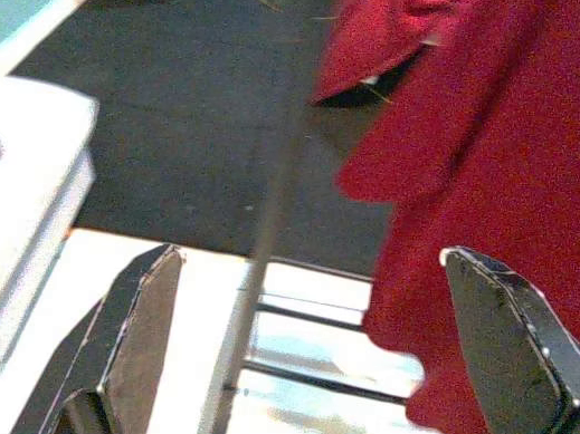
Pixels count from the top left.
**Question:** Checking: how far is the surface at x=112, y=347 from my camera right now?
**Answer:** ~0.073 m

**Question:** Order the surface at x=463, y=302 and the surface at x=105, y=406 by distance to the camera: which is closest?
**Answer:** the surface at x=105, y=406

**Question:** From the surface at x=520, y=381, how far is the surface at x=105, y=406?
**Answer:** ~0.069 m

**Question:** Looking at this photo, what's the depth of the surface at x=165, y=252?
**Answer:** ~0.100 m

**Question:** The surface at x=523, y=298 to the surface at x=165, y=252, how far?
**Answer:** ~0.073 m

